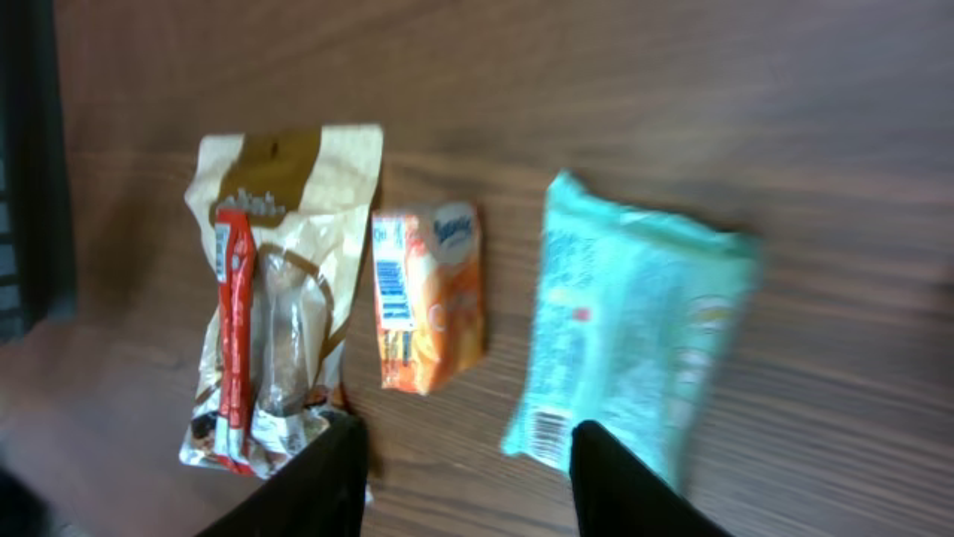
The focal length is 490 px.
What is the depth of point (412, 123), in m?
0.240
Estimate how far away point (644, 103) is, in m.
0.185
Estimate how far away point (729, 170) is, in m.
0.173
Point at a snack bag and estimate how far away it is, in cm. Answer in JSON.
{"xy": [428, 293], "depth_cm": 19.0}
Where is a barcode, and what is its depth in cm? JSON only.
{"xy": [547, 422], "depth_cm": 20.1}
